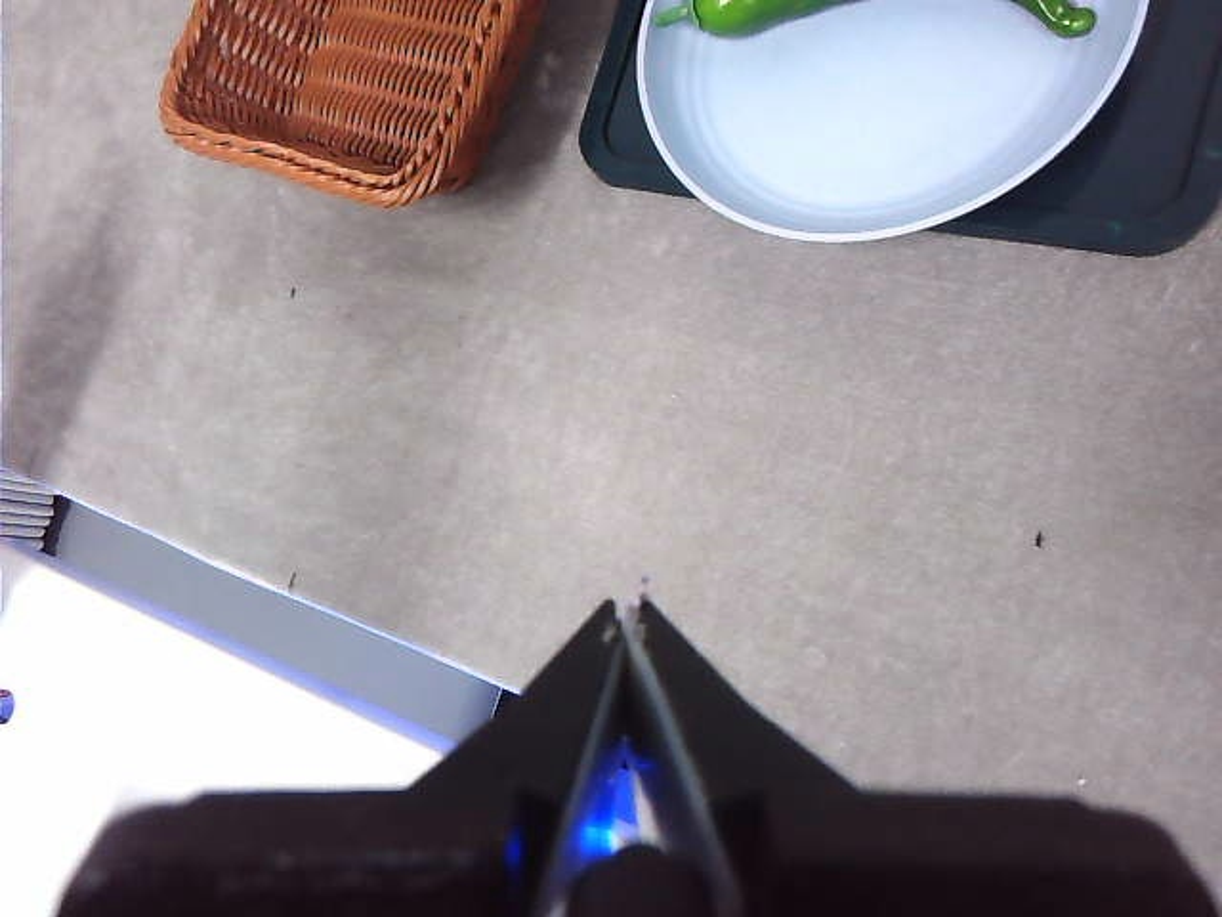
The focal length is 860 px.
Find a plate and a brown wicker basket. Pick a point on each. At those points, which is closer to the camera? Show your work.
Plate: pixel (867, 119), depth ≈ 37.1 cm
Brown wicker basket: pixel (367, 100), depth ≈ 47.4 cm
Compare the depths: 37.1 < 47.4
Closer: plate
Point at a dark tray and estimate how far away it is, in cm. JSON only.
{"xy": [1135, 186], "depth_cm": 32.8}
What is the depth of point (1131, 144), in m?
0.331
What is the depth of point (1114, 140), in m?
0.334
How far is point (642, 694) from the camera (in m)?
0.106
